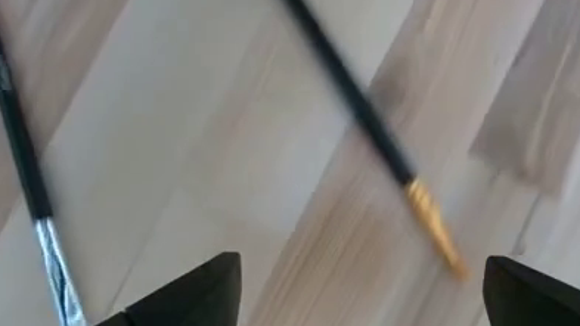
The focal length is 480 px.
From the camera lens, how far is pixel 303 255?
16.9cm

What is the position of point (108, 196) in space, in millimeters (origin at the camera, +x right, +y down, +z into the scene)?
(-62, 12, 167)

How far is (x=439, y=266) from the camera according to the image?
6.72 inches

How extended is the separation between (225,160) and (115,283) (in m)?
0.057

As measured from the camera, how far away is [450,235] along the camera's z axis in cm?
17.1

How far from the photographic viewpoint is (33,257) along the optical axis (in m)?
0.165

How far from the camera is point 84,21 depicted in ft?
0.558

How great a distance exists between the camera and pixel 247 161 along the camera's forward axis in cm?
17.0

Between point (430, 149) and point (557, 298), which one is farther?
point (430, 149)

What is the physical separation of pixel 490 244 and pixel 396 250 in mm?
36

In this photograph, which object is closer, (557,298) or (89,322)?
(557,298)

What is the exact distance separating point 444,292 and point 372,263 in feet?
0.096

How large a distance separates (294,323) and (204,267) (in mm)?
82

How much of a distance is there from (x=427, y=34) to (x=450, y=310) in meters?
0.102

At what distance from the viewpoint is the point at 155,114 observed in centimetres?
17.0

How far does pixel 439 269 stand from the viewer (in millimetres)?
171

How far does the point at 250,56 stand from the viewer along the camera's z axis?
172 mm

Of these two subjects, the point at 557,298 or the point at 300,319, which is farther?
the point at 300,319

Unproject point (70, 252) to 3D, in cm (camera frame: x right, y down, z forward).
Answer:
(-7.5, 3.1, 16.6)

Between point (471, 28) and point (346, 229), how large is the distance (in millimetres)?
87

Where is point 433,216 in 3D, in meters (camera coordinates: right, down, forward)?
(0.052, 0.019, 0.171)
